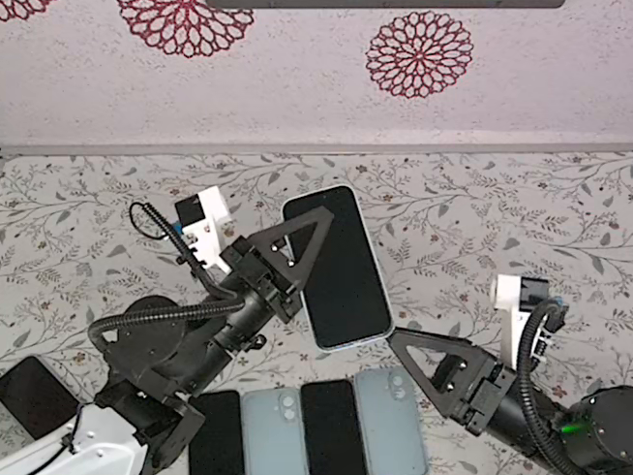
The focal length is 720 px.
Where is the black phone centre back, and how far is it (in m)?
(337, 456), 0.889 m
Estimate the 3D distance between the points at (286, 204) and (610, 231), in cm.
67.8
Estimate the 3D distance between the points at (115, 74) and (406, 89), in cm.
47.5
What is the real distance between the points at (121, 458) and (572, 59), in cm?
93.1
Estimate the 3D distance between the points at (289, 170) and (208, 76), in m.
0.20
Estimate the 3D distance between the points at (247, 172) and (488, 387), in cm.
68.9
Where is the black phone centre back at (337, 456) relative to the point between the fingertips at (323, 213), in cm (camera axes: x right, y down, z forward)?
2.4, 29.7, 20.9
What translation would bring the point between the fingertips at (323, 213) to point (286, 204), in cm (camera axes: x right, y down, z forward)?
-3.6, -0.9, 0.0
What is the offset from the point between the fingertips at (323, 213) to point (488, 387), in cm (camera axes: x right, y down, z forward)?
13.5, 14.6, -7.7
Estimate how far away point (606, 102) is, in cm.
122.7
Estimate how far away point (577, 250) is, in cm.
111.0
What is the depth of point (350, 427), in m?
0.92
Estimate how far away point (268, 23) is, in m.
1.10
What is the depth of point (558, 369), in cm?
98.6
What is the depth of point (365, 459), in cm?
89.1
